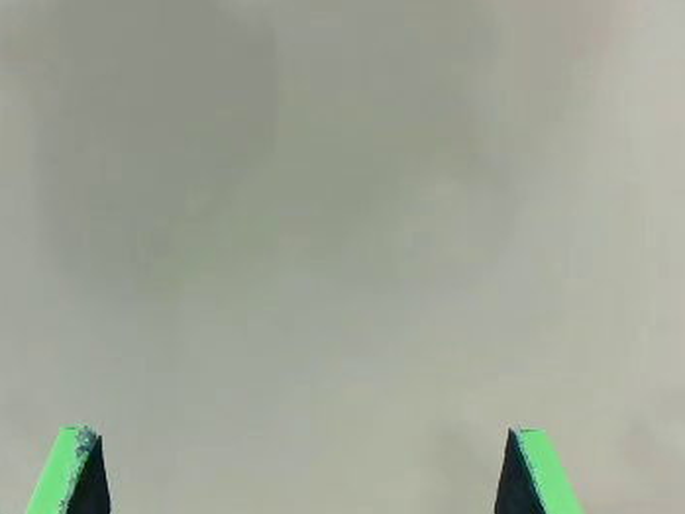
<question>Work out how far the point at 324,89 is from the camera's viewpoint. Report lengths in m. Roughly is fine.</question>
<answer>0.36m</answer>
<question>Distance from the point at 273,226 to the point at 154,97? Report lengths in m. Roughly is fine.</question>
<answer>0.10m</answer>
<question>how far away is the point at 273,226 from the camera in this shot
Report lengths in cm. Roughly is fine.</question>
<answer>35cm</answer>
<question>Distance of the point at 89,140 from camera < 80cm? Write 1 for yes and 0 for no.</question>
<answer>1</answer>
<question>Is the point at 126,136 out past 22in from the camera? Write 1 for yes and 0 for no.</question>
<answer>0</answer>
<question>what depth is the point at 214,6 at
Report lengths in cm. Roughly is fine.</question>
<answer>37cm</answer>
